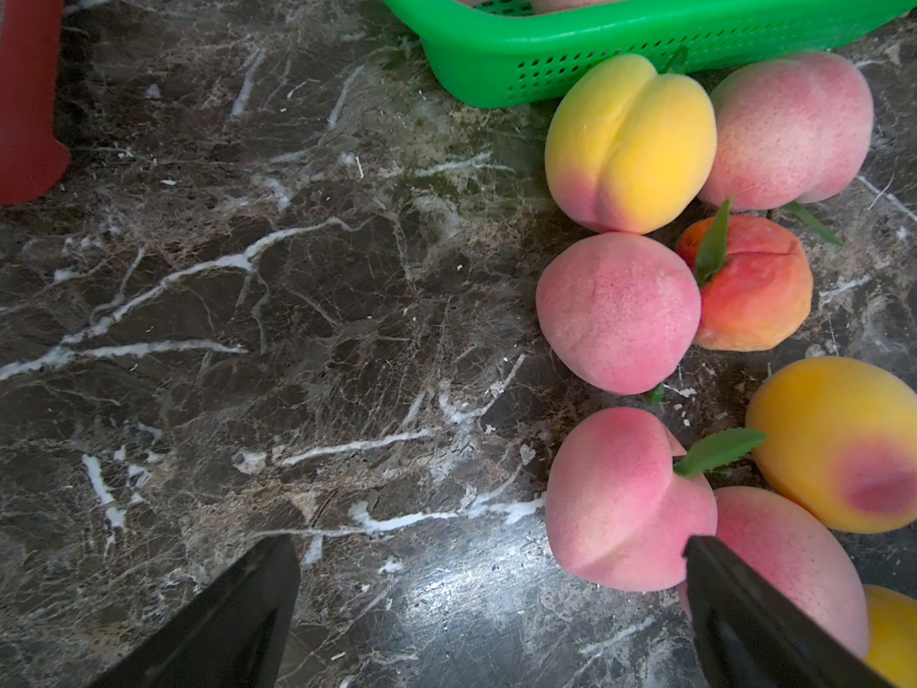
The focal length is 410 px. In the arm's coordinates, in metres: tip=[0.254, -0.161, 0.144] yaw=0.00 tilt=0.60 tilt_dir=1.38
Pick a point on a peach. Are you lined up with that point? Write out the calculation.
Peach: at (847, 453)
Where the gripper would land if lowered vertically: (458, 451)
Offset right in the image ≈ 0.173 m
Offset up in the image ≈ 0.006 m
Image right, in the arm's axes = (cos(yaw), sin(yaw)) = (cos(0.00), sin(0.00)) = (1.000, 0.000)
Image up, in the arm's axes = (-sin(yaw), cos(yaw)) = (0.000, 1.000)
Move = offset right × image right + offset up × image up = 0.173 × (1.000, 0.000) + 0.006 × (0.000, 1.000) = (0.173, 0.006) m
Target = tip + move = (0.254, -0.161) + (0.173, 0.006) = (0.427, -0.155) m
Length of the move = √(0.173² + 0.006²) = 0.173 m
Lined up (within 0.02 m)? 0.173 ≥ 0.02, so no
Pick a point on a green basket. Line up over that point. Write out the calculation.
Green basket: at (778, 8)
Where the gripper would land if lowered vertically: (458, 451)
Offset right in the image ≈ 0.128 m
Offset up in the image ≈ 0.183 m
Image right, in the arm's axes = (cos(yaw), sin(yaw)) = (cos(0.00), sin(0.00)) = (1.000, 0.000)
Image up, in the arm's axes = (-sin(yaw), cos(yaw)) = (0.000, 1.000)
Move = offset right × image right + offset up × image up = 0.128 × (1.000, 0.000) + 0.183 × (0.000, 1.000) = (0.128, 0.183) m
Target = tip + move = (0.254, -0.161) + (0.128, 0.183) = (0.382, 0.022) m
Length of the move = √(0.128² + 0.183²) = 0.223 m
Lined up before moving (within 0.02 m)? 0.223 ≥ 0.02, so no
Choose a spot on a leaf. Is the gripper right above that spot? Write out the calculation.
Leaf: at (714, 243)
Where the gripper would land if lowered vertically: (458, 451)
Offset right in the image ≈ 0.124 m
Offset up in the image ≈ 0.100 m
Image right, in the arm's axes = (cos(yaw), sin(yaw)) = (cos(0.00), sin(0.00)) = (1.000, 0.000)
Image up, in the arm's axes = (-sin(yaw), cos(yaw)) = (0.000, 1.000)
Move = offset right × image right + offset up × image up = 0.124 × (1.000, 0.000) + 0.100 × (0.000, 1.000) = (0.124, 0.100) m
Target = tip + move = (0.254, -0.161) + (0.124, 0.100) = (0.378, -0.061) m
Length of the move = √(0.124² + 0.100²) = 0.159 m
Lined up (within 0.02 m)? 0.159 ≥ 0.02, so no
